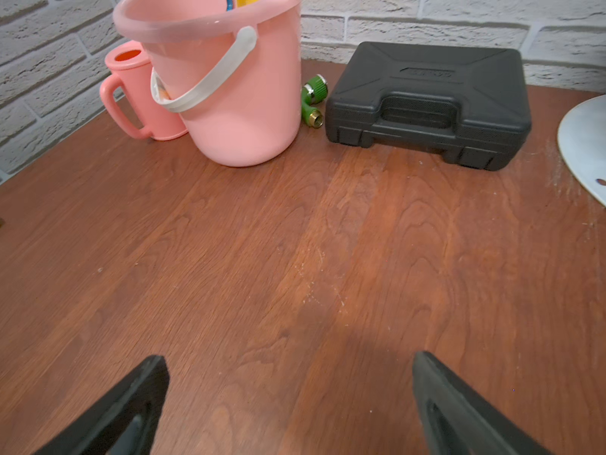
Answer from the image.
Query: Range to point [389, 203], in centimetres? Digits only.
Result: 31.7
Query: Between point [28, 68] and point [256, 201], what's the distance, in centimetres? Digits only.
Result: 54.0
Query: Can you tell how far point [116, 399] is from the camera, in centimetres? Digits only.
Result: 7.1
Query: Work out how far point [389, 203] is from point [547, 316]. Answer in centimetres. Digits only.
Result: 17.0
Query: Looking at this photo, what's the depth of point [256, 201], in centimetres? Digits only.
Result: 34.0
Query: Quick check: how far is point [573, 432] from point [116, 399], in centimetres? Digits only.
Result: 28.5
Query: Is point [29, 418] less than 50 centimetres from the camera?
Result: Yes
